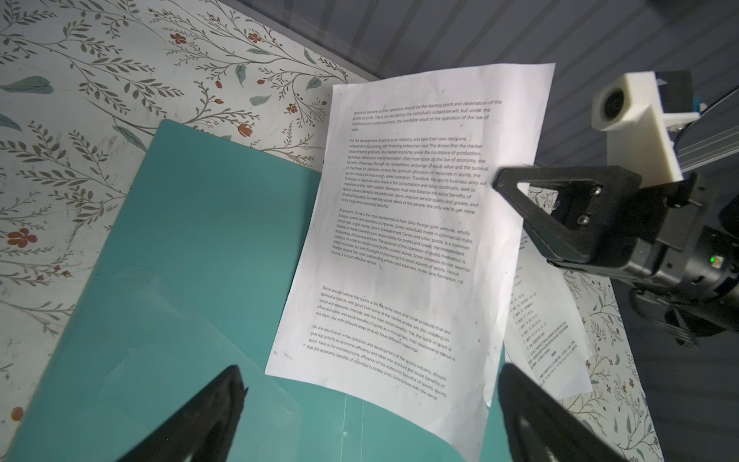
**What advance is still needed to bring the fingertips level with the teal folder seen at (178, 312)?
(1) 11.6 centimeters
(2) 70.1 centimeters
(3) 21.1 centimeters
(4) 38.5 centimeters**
1

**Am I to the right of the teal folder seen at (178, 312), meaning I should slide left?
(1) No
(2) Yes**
2

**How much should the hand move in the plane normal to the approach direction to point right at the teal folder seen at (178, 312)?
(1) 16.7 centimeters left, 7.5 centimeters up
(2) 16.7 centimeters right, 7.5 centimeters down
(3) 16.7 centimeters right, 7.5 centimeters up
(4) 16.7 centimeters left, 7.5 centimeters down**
4

